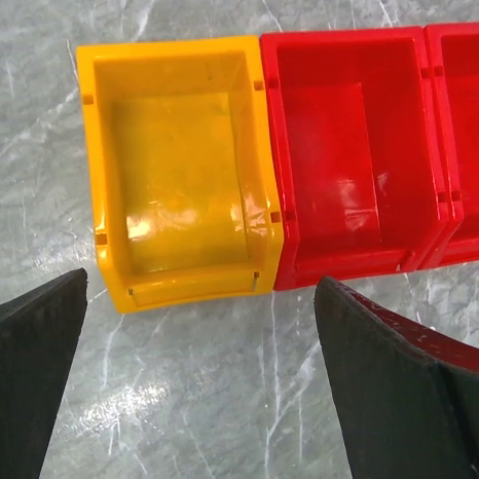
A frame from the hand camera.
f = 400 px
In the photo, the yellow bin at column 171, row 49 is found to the left of the gripper.
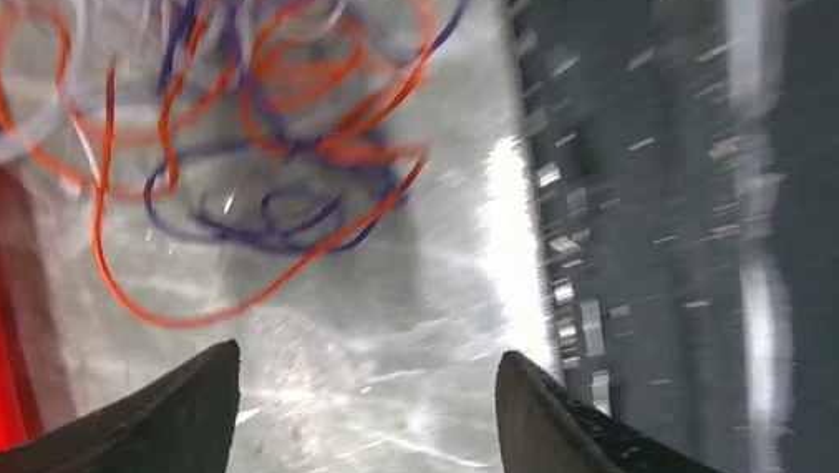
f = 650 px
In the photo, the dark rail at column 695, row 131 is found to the right of the gripper.
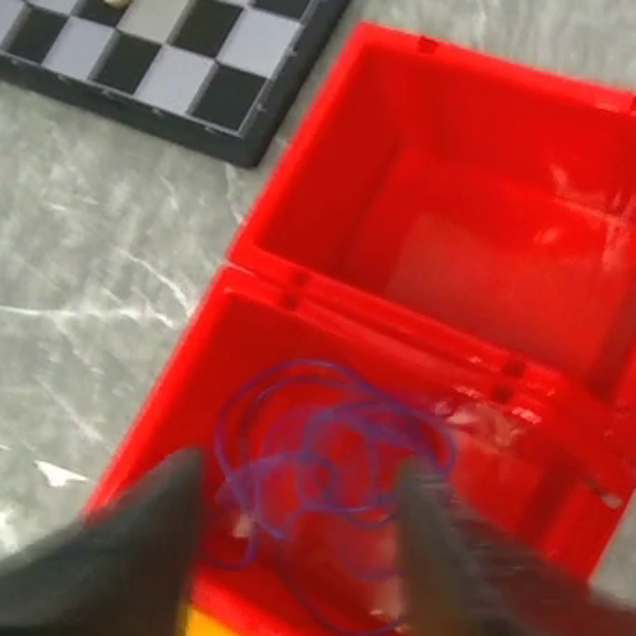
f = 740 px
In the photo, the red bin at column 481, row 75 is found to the right of the gripper.
